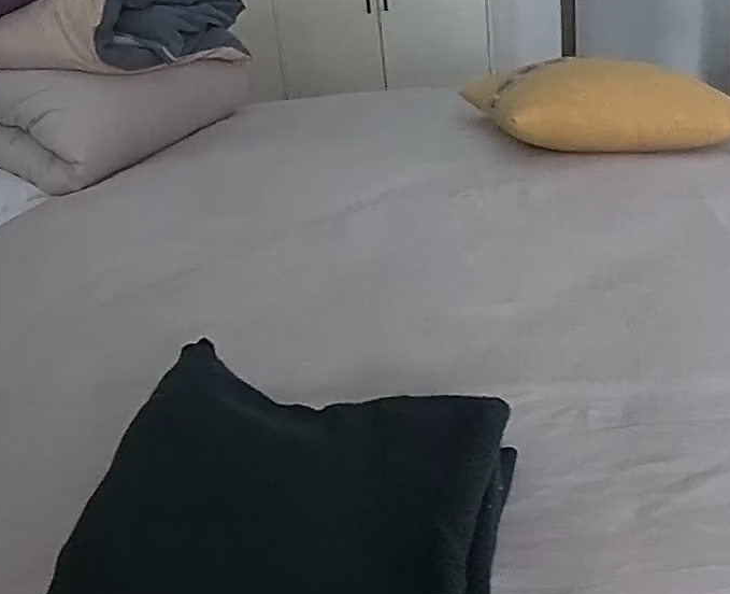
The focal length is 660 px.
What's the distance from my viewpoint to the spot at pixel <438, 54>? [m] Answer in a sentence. In this image, the depth of the spot at pixel <438, 54> is roughly 2.581 metres.
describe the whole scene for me A bed with a plain greyish sheet has a dark folded cloth item in the foreground and a yellow cushion toward the far right. Folded beige bedding with some blue-grey fabric is stacked at the upper left. Pale cabinet doors with dark handles are visible in the background.
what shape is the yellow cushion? Plump with pointed corners
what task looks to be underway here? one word Folding
